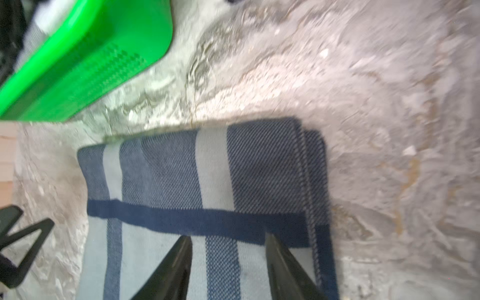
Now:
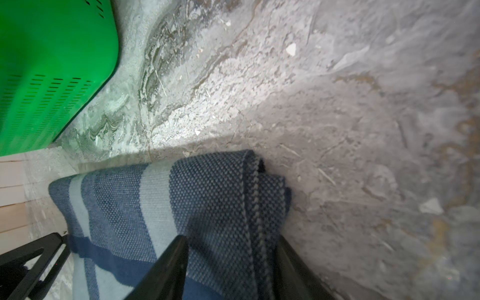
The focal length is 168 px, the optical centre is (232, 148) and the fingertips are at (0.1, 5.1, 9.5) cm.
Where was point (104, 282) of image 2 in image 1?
[132, 237]
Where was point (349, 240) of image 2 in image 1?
[358, 178]
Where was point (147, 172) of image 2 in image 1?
[203, 132]
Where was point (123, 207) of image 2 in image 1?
[174, 161]
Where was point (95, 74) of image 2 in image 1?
[150, 54]
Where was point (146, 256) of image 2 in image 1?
[189, 203]
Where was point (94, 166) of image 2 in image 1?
[124, 138]
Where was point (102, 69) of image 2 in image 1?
[157, 51]
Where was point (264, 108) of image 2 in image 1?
[301, 90]
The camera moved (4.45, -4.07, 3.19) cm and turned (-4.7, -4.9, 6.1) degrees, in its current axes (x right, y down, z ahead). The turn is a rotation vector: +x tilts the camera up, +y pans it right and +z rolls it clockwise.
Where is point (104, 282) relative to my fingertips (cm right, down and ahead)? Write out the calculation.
In image 1: (132, 237)
Lens distortion: small
Corrected for the turn = (132, 237) rotated by (4.7, 4.9, -6.1) degrees = (162, 225)
Disparity in x = 162 - 104 = 58 px
Pixels from centre = 162 - 232 = -70 px
Depth = (focal length · move right - pixels from centre · move ahead) / disparity = (168 · 4.45 - (-70) · 3.19) / 58 = (747.6 - (-223.3)) / 58 = 970.9 / 58 = 16.7 cm
Right of the camera ≈ -12.7 cm
Down from the camera ≈ 12.4 cm
Offset = (right, down, depth) - fingertips = (-12.7, 12.4, 16.7) - (0.1, 5.1, 9.5) = (-12.8, 7.3, 7.2) cm
Would closing now pinch that exact spot? no
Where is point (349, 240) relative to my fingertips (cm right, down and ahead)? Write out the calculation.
In image 1: (358, 178)
Lens distortion: small
Corrected for the turn = (358, 178) rotated by (4.7, 4.9, -6.1) degrees = (383, 150)
Disparity in y = 150 - 240 = -90 px
Pixels from centre = 150 - 148 = 2 px
Depth = (focal length · move down - pixels from centre · move ahead) / disparity = (168 · (-4.07) - 2 · 3.19) / (-90) = (-683.76 - 6.38) / (-90) = -690.14 / (-90) = 7.7 cm
Right of the camera ≈ 5.3 cm
Down from the camera ≈ 3.9 cm
Offset = (right, down, depth) - fingertips = (5.3, 3.9, 7.7) - (0.1, 5.1, 9.5) = (5.2, -1.2, -1.8) cm
Would closing now pinch that exact spot? no
